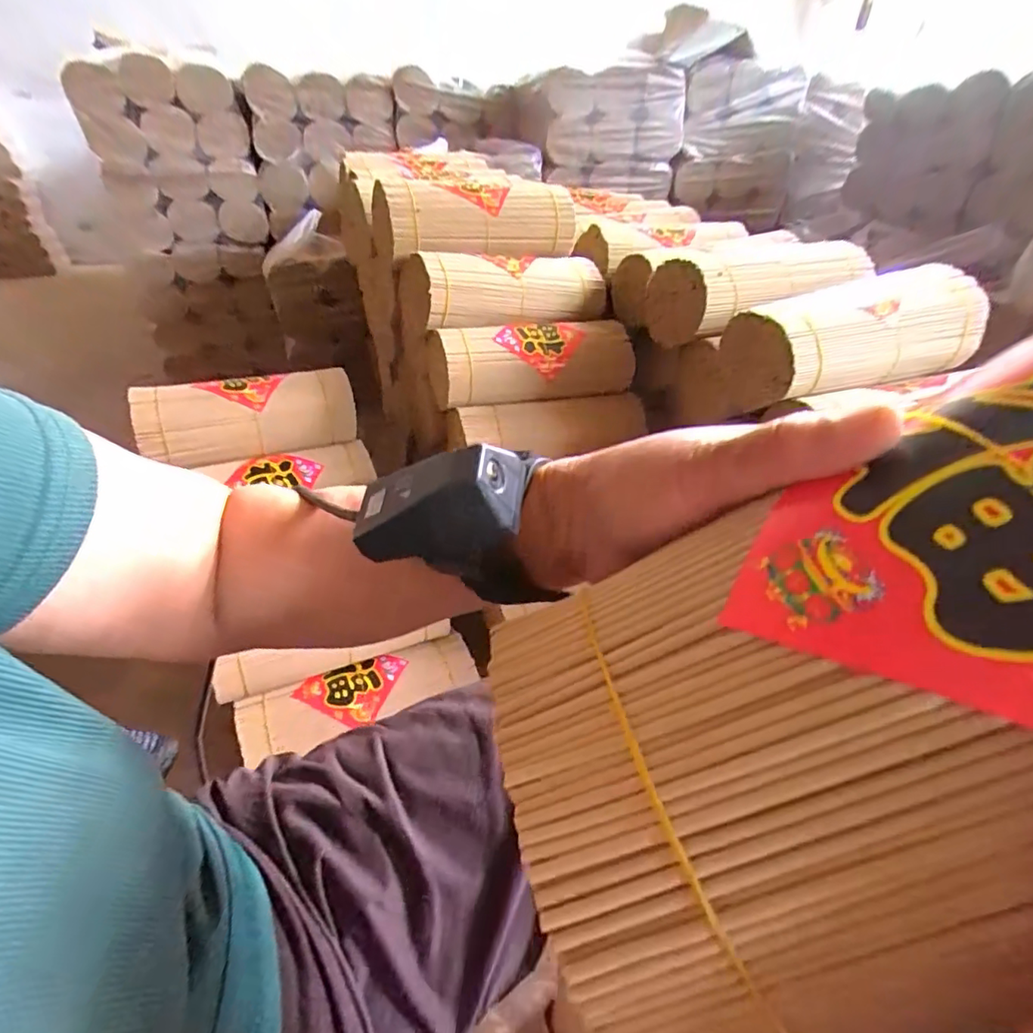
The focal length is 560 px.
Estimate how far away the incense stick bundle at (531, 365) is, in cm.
93.0
